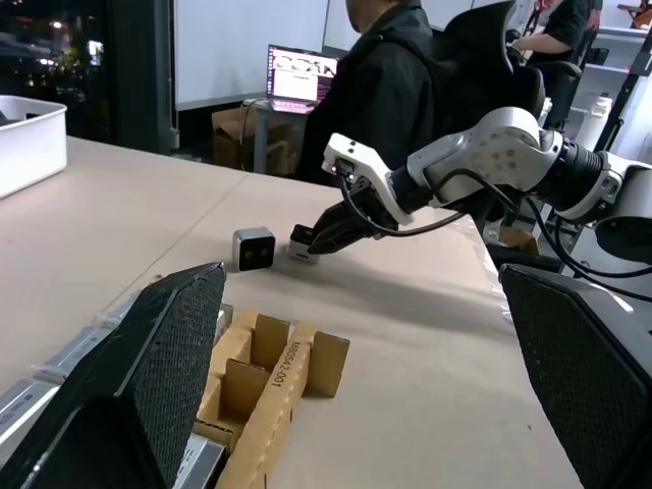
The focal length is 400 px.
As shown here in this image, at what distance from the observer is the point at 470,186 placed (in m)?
0.362

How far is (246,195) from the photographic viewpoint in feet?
2.027

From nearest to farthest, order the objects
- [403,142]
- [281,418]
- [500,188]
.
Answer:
[281,418] → [500,188] → [403,142]

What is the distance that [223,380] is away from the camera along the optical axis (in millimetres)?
245

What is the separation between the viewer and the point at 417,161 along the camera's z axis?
0.376 metres

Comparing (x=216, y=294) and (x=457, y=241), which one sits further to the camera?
(x=457, y=241)

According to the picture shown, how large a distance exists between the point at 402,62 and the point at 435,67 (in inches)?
3.47

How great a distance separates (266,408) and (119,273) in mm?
231

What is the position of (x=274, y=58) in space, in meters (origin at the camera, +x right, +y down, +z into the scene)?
(-0.196, -0.725, 1.533)

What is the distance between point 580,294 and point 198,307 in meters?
0.075

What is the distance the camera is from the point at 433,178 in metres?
0.366

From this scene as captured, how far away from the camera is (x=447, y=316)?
0.387m

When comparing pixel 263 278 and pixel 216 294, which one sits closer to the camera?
pixel 216 294

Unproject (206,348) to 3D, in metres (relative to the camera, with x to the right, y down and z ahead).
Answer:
(-0.027, 0.023, 0.090)

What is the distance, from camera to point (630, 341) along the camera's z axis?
0.207 ft

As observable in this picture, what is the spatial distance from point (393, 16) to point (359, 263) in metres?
0.662

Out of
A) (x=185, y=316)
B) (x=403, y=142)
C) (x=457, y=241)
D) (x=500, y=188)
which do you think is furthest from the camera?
(x=403, y=142)

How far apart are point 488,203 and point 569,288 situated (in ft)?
1.062

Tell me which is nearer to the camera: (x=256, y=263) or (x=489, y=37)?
(x=256, y=263)

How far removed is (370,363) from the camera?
31.4 cm

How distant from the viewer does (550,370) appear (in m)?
0.080

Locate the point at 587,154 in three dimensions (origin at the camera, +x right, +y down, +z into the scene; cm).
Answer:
(22.2, -8.0, 33.9)

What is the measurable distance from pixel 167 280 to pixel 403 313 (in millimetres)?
323
